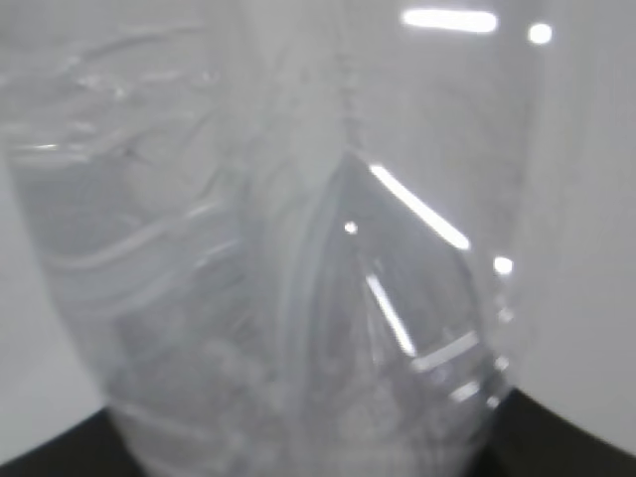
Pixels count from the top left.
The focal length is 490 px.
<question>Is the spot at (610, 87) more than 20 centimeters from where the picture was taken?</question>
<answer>yes</answer>
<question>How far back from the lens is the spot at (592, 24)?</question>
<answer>36.1 centimeters</answer>
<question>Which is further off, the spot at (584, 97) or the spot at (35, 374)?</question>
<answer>the spot at (584, 97)</answer>
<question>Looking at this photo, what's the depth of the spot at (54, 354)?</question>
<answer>31.0 centimeters</answer>
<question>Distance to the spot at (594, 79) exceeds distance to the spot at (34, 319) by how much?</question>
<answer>5.4 centimeters</answer>
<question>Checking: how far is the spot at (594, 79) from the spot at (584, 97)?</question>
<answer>1.7 centimeters</answer>
